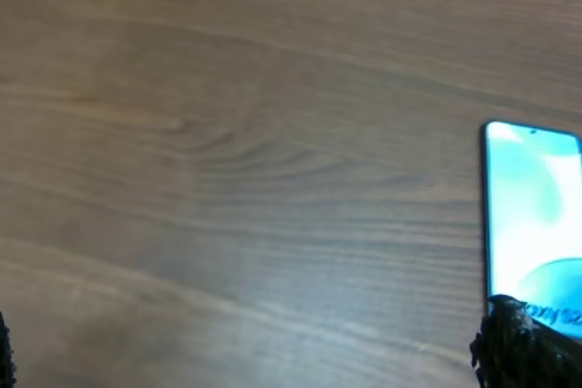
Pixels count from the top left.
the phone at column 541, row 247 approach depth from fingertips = 19.3 centimetres
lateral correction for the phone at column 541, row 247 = right
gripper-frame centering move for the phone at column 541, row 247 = right 21.8 centimetres, down 11.5 centimetres
